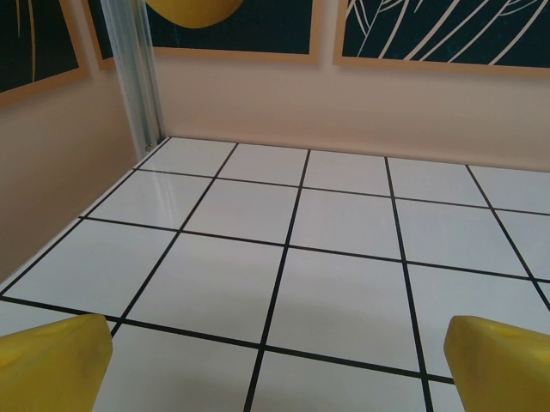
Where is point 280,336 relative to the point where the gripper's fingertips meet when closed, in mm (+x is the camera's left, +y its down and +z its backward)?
(-3, 51, -131)

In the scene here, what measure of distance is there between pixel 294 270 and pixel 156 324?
11.0cm

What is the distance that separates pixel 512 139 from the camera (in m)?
0.441

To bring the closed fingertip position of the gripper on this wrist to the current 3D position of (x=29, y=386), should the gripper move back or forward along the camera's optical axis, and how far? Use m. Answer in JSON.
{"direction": "back", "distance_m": 0.027}

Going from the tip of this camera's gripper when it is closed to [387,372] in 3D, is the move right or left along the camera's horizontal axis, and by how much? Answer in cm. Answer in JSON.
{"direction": "right", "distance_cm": 6.8}

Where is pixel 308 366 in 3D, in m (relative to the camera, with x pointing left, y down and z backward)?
(-0.022, 0.097, -0.208)

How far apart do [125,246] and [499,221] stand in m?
0.354

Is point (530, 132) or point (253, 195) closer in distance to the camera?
point (253, 195)

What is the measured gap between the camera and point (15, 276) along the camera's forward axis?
0.266 m

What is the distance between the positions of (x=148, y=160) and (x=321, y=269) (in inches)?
10.88

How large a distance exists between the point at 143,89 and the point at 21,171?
21.3 centimetres

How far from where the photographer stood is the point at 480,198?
0.365 m

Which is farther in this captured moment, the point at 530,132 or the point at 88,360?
the point at 530,132

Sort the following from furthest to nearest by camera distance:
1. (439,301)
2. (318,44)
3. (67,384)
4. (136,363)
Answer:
(318,44), (439,301), (136,363), (67,384)

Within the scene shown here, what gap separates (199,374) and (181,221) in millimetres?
158

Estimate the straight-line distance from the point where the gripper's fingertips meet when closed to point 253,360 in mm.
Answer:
132

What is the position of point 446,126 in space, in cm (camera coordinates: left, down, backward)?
(-23.0, -10.8, -44.9)

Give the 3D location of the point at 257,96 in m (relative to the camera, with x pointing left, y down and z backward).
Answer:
(0.023, -0.157, -0.479)

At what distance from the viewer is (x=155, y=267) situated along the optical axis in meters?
0.276

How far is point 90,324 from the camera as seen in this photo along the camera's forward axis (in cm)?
8.7

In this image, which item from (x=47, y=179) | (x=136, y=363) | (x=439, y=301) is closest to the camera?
(x=136, y=363)

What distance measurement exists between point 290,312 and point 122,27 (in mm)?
413

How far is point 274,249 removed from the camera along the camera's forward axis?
295 mm

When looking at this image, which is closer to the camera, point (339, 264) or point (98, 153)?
point (339, 264)

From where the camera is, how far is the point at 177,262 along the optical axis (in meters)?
0.281

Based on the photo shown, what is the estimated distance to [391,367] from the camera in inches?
8.16

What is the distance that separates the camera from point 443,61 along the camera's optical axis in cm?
40.9
